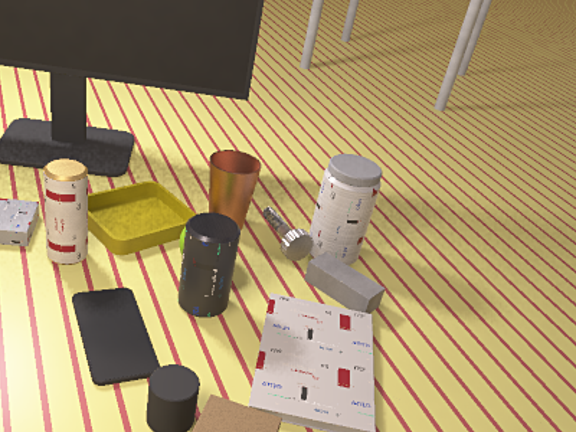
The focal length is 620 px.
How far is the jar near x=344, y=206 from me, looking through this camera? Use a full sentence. The camera depth at the jar near x=344, y=206 is 0.880 meters.
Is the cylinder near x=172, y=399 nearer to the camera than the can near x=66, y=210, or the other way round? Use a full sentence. Measured from the camera, the closer of the can near x=66, y=210 and the cylinder near x=172, y=399 is the cylinder.
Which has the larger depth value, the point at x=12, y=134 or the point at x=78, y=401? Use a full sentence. Of the point at x=12, y=134 and the point at x=78, y=401, the one farther from the camera is the point at x=12, y=134.
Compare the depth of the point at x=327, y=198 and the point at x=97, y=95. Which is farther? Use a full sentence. Of the point at x=327, y=198 and the point at x=97, y=95, the one sitting further away is the point at x=97, y=95.
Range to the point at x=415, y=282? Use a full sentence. From the viewpoint of this photo, the point at x=415, y=282 is 0.942 meters away.
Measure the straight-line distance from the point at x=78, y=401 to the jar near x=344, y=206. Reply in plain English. Straight-line distance, the point at x=78, y=401 to the jar near x=344, y=206: 0.440 meters.
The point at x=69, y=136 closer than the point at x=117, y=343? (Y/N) N.
